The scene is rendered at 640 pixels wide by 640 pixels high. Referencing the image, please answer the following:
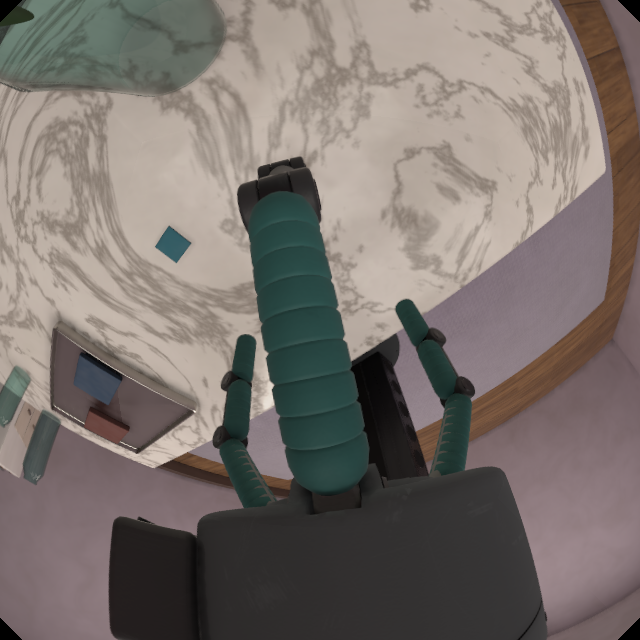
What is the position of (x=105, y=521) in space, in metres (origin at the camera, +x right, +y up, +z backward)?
(-1.872, -1.758, -1.251)

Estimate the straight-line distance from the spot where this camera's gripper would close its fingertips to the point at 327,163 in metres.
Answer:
0.217

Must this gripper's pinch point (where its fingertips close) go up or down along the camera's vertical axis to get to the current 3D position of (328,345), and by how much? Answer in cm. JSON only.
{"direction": "down", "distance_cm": 2.8}

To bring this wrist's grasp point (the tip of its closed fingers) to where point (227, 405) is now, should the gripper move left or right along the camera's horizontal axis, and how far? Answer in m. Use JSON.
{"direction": "left", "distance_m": 0.054}

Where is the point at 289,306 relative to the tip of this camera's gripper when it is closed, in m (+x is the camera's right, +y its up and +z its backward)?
(-0.002, -0.022, 0.130)

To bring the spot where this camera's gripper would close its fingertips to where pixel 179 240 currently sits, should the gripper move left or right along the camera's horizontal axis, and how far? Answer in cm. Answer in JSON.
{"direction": "left", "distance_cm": 20.3}

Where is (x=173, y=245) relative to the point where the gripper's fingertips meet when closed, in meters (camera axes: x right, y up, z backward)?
(-0.215, 0.087, -0.166)

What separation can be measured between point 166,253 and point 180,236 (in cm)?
3.9

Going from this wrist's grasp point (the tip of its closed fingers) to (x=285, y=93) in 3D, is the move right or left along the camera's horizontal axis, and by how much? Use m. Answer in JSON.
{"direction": "left", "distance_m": 0.038}

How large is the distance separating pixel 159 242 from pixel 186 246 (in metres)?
0.046

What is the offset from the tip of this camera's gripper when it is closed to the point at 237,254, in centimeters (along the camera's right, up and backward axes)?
(-11.9, 7.3, -19.6)

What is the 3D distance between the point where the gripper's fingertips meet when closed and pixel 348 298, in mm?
277

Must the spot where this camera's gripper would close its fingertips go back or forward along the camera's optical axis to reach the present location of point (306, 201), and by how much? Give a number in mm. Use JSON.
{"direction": "back", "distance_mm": 121}

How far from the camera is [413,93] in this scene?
0.771 ft

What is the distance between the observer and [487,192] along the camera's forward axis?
13.01 inches

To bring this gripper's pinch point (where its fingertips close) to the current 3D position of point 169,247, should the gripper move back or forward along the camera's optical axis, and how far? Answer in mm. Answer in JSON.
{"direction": "forward", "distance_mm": 167}

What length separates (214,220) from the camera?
1.084 ft

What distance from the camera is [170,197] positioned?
296 millimetres

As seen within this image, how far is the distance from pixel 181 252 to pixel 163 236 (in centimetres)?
3.8

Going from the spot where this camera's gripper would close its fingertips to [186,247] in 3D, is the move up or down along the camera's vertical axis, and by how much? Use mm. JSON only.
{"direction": "up", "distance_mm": 84}
